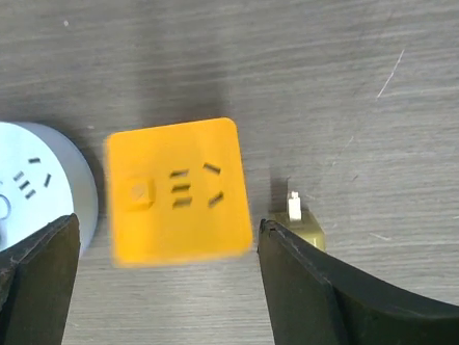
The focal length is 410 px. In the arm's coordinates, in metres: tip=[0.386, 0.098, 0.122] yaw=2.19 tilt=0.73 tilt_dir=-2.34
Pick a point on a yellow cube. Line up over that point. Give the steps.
Yellow cube: at (179, 209)
Where the gripper would land: (178, 212)
Gap right in the picture ≈ 0.000 m
Gap up in the picture ≈ 0.002 m
Picture right, in the arm's axes = (cos(yaw), sin(yaw)) = (cos(2.19), sin(2.19)) = (-0.580, 0.814)
Picture up, in the arm's axes = (-sin(yaw), cos(yaw)) = (-0.814, -0.580)
Move = gap right × picture right + gap up × picture up = 0.000 × (-0.580, 0.814) + 0.002 × (-0.814, -0.580) = (-0.002, -0.001) m
Target = tip + move = (0.386, 0.098) + (-0.002, -0.001) = (0.384, 0.097) m
Length of the move = √((-0.002)² + (-0.001)²) = 0.002 m
Lined up already (within 0.02 m)? 0.002 < 0.02, so yes
